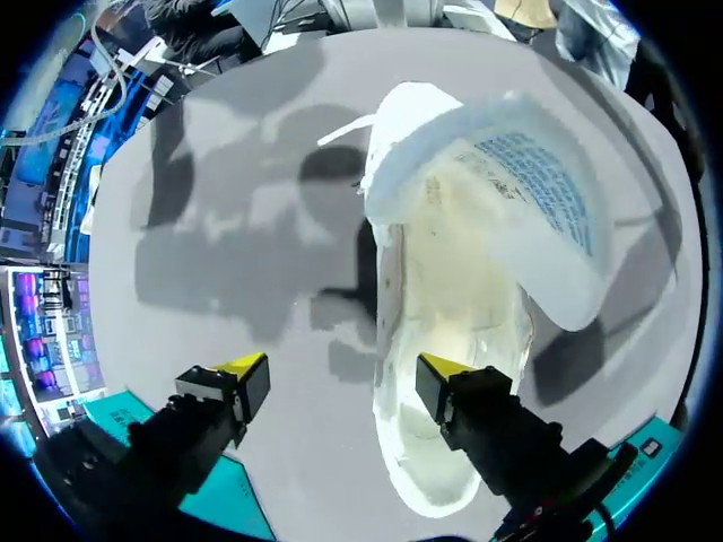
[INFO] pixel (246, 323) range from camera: 22 cm
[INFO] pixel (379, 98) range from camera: 19 cm
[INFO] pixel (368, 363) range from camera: 19 cm
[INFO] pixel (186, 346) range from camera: 24 cm
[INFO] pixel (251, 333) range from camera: 22 cm
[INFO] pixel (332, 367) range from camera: 20 cm
